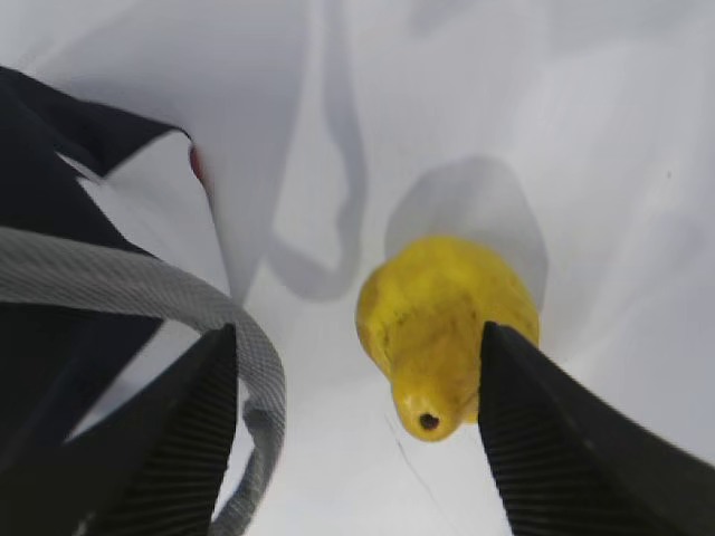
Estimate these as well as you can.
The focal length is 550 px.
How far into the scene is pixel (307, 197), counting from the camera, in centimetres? About 27.9 centimetres.
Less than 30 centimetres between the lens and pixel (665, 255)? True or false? True.
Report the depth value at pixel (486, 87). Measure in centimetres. About 25.5 centimetres.
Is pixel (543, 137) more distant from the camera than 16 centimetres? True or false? True.
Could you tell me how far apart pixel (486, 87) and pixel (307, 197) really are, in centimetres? About 10.1 centimetres.
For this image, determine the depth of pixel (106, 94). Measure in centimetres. About 31.3 centimetres.
